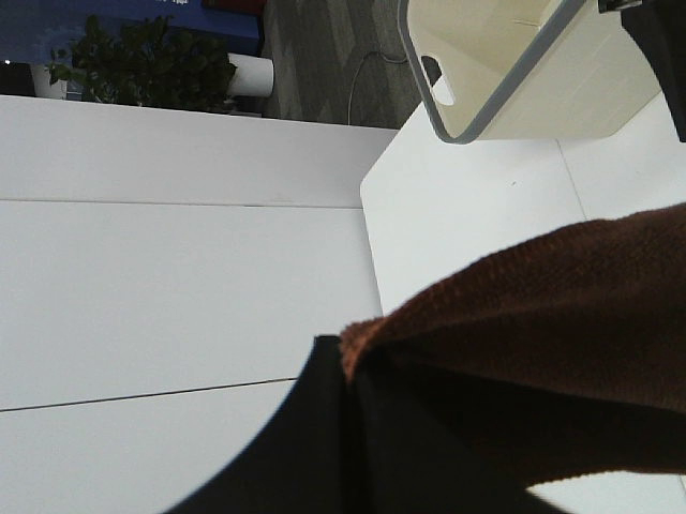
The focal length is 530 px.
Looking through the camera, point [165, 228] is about 114.9cm away.
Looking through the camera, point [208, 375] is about 103.7cm away.
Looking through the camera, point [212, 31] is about 443.4cm away.
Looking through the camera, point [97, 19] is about 397.8cm away.
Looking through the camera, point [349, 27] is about 320.9cm away.
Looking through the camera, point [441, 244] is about 98.7cm away.
